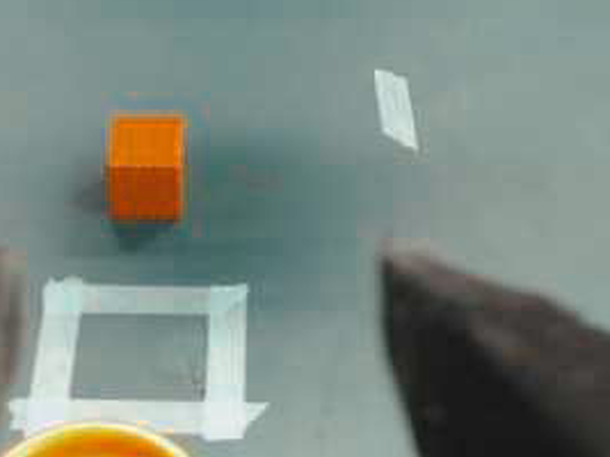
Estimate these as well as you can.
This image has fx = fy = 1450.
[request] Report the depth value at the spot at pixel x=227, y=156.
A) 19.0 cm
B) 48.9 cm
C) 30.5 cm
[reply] B) 48.9 cm
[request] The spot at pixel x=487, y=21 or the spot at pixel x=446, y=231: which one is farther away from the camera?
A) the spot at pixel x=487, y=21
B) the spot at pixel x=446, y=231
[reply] A) the spot at pixel x=487, y=21
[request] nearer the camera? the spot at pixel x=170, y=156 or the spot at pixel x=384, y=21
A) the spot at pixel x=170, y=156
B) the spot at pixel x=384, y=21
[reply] A) the spot at pixel x=170, y=156
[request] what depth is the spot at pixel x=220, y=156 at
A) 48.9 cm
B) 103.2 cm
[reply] A) 48.9 cm
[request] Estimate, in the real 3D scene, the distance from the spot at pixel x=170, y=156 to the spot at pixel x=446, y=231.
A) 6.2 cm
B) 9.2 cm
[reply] B) 9.2 cm
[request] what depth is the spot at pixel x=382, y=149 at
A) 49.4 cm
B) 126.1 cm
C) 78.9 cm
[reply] A) 49.4 cm
